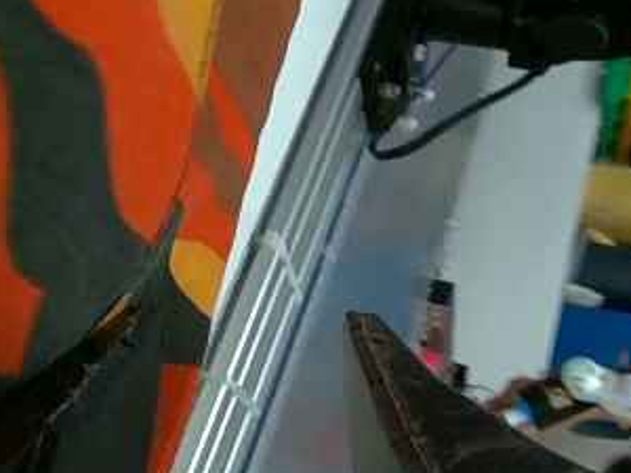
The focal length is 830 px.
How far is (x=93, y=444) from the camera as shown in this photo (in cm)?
9.8

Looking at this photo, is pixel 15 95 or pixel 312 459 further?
pixel 312 459

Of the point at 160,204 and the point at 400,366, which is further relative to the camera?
the point at 160,204

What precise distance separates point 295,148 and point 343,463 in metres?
0.38

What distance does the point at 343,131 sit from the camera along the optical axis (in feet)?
1.57

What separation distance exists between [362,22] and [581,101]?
2732 mm

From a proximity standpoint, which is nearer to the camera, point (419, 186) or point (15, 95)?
point (15, 95)

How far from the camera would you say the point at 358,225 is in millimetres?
548

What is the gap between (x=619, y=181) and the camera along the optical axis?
3037 mm

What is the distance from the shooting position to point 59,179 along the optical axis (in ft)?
0.35

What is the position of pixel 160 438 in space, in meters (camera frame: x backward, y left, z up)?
(-0.164, 0.031, -0.040)

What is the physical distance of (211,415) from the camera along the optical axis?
36.8 centimetres

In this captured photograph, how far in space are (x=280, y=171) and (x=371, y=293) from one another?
273mm

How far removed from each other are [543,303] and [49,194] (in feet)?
8.83

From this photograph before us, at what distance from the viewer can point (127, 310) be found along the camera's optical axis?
0.14m

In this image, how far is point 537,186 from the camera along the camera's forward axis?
2.88m

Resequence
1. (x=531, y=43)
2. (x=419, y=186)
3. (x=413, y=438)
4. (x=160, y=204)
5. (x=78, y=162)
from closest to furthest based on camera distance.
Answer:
(x=413, y=438) < (x=78, y=162) < (x=160, y=204) < (x=531, y=43) < (x=419, y=186)

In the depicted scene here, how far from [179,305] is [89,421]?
6.8 centimetres

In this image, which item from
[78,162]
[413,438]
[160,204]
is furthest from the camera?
[160,204]

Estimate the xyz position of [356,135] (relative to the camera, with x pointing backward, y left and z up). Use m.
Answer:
(-0.508, -0.025, 0.062)

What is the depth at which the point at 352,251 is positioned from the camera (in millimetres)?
549

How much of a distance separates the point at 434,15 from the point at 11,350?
466mm

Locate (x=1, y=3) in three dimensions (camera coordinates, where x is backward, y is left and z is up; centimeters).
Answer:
(-9.4, 3.7, 2.7)
